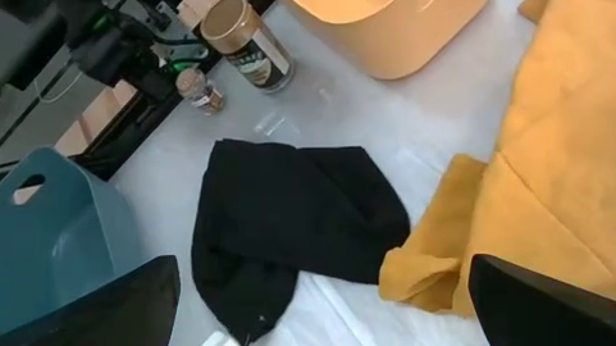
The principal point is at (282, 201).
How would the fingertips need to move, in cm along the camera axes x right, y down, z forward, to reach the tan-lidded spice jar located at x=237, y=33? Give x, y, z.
(-6.3, -19.2, 32.0)

